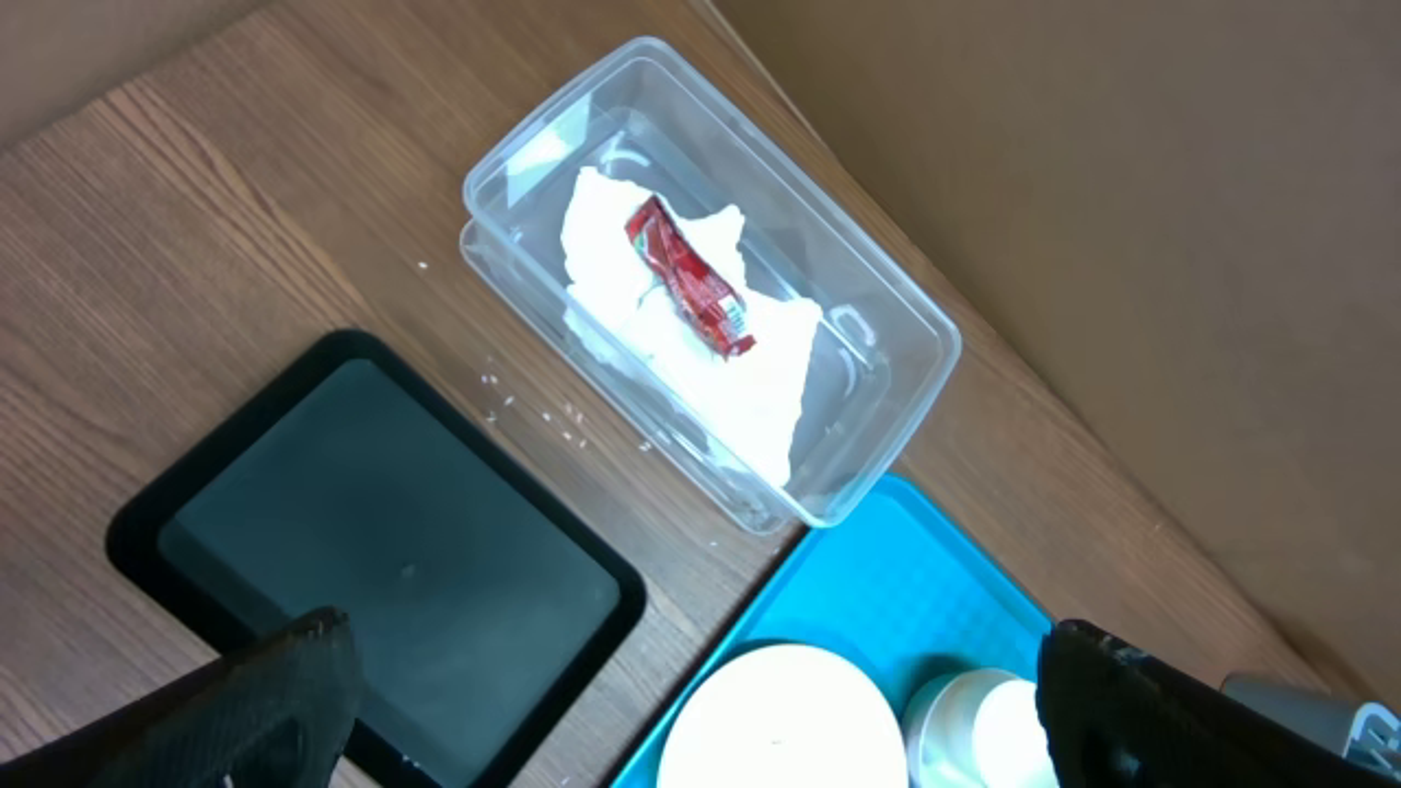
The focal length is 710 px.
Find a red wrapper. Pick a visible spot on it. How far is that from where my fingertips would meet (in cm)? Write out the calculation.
Where the fingertips would meet: at (697, 647), depth ≈ 9.5 cm
Red wrapper: at (708, 298), depth ≈ 52.9 cm
Ahead = object depth - fingertip depth = 52.9 - 9.5 = 43.4 cm
Right of the fingertips ≈ 0.4 cm
Down from the fingertips ≈ -10.5 cm
Straight-line distance = √(ahead² + right² + down²) = √(43.4² + 0.4² + (-10.5)²) = 44.7 cm
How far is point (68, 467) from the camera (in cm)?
41.6
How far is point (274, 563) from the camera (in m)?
0.438
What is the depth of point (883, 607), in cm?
56.1
